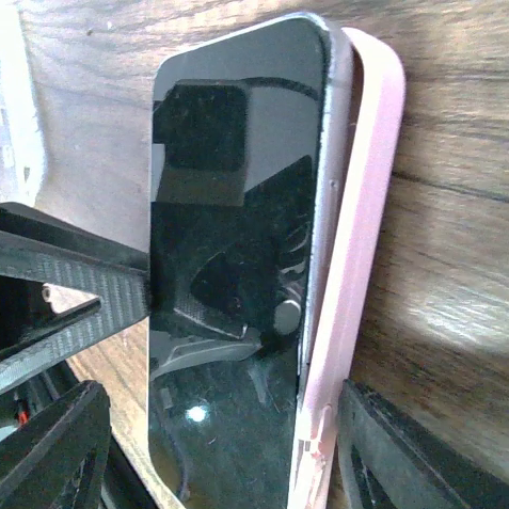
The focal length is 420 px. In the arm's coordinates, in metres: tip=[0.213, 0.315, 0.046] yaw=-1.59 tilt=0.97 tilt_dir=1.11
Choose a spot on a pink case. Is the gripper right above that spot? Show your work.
Pink case: pixel (379, 122)
Where the gripper would land: (266, 392)
Gap right in the image ≈ 0.025 m
Gap up in the image ≈ 0.062 m
Image right, in the arm's axes = (cos(yaw), sin(yaw)) = (cos(-1.59), sin(-1.59)) = (-0.019, -1.000)
Image up, in the arm's axes = (-sin(yaw), cos(yaw)) = (1.000, -0.019)
Move = gap right · image right + gap up · image up = 0.025 · (-0.019, -1.000) + 0.062 · (1.000, -0.019) = (0.062, -0.026) m
Goal = tip + move = (0.213, 0.315) + (0.062, -0.026) = (0.275, 0.289) m
Length of the move = √(0.062² + (-0.026)²) = 0.067 m
Lined up (within 0.02 m)? 0.067 ≥ 0.02, so no
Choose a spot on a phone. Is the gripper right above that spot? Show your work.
Phone: pixel (251, 106)
Where the gripper would land: (266, 392)
Gap right in the image ≈ -0.002 m
Gap up in the image ≈ 0.070 m
Image right, in the arm's axes = (cos(yaw), sin(yaw)) = (cos(-1.59), sin(-1.59)) = (-0.019, -1.000)
Image up, in the arm's axes = (-sin(yaw), cos(yaw)) = (1.000, -0.019)
Move = gap right · image right + gap up · image up = -0.002 · (-0.019, -1.000) + 0.070 · (1.000, -0.019) = (0.070, 0.001) m
Goal = tip + move = (0.213, 0.315) + (0.070, 0.001) = (0.283, 0.316) m
Length of the move = √(0.070² + 0.001²) = 0.070 m
Lined up (within 0.02 m)? 0.070 ≥ 0.02, so no
